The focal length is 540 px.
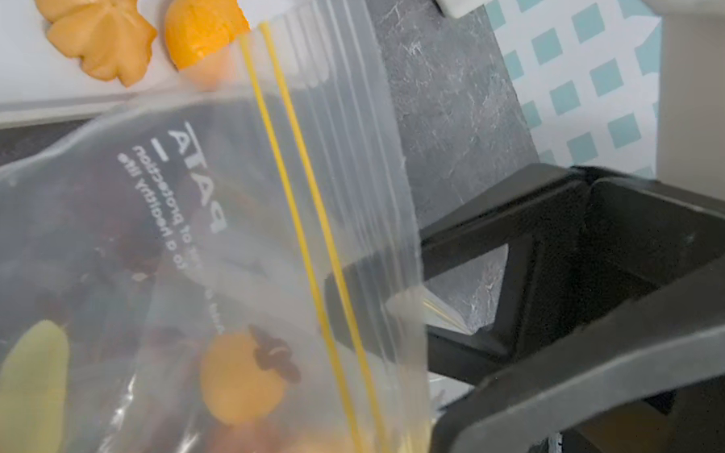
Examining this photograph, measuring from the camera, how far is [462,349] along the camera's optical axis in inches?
5.88

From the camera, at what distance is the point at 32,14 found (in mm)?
203

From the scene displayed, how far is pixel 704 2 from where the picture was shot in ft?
0.378

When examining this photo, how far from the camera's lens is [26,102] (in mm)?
191

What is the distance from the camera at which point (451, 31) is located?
0.527 meters

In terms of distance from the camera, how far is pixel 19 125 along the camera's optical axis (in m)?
0.185

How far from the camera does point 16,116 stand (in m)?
0.182

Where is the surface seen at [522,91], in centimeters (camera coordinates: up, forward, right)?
(15.0, 66.8, 19.7)

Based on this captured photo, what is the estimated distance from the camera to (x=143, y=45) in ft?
0.735

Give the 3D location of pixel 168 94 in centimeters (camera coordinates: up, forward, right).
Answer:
(4.8, 23.0, -7.7)

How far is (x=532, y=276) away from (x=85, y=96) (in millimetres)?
169

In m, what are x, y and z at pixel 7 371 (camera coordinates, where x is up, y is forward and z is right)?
(-0.039, 0.153, -0.099)

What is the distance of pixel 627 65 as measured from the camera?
60.4 centimetres
